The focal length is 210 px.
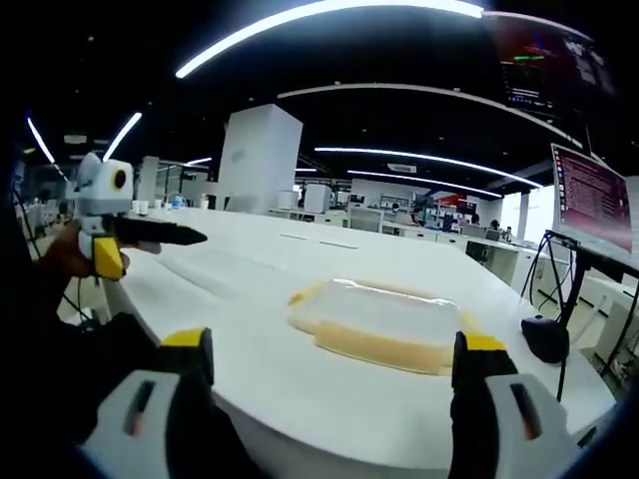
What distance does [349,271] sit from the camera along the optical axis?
1.350 ft

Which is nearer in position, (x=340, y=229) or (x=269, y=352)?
(x=269, y=352)

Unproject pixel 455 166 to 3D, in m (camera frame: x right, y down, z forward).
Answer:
(3.247, -1.961, 4.482)

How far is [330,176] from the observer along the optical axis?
16.705 feet

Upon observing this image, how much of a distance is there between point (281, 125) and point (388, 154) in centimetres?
267.4

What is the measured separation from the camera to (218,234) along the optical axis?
2.081 ft

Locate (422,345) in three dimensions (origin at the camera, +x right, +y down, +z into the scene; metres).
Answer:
(0.080, 0.089, 0.153)

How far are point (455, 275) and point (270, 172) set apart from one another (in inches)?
132.80

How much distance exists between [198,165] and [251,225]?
217.22 inches

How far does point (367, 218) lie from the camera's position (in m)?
2.543

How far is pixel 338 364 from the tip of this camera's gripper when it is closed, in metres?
0.050

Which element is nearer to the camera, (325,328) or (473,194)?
(325,328)

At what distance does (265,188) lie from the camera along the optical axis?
325.9 cm

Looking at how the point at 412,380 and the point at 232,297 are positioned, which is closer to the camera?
the point at 412,380

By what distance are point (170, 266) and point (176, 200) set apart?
1695mm

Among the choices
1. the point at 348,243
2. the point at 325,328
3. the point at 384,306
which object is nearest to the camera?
the point at 325,328

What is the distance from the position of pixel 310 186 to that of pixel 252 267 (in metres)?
2.669

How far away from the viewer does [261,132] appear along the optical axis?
306.0 cm

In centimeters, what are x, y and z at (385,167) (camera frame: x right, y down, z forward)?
(140.9, -188.6, 493.7)

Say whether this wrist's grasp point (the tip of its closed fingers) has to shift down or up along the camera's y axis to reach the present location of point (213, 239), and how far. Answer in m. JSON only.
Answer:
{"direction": "up", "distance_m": 0.061}

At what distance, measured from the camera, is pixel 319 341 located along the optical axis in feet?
0.573

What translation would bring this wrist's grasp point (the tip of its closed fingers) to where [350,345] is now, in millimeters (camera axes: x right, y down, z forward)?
(7, 35, 40)

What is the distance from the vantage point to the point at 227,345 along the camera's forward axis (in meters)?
0.149

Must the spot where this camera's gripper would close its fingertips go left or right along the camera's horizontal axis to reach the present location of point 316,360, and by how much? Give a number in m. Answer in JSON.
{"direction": "left", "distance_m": 0.023}

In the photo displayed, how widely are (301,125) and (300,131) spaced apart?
0.145 metres

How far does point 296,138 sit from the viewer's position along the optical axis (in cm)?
376.5

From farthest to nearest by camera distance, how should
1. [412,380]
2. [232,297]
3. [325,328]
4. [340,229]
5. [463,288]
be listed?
[340,229], [463,288], [232,297], [325,328], [412,380]
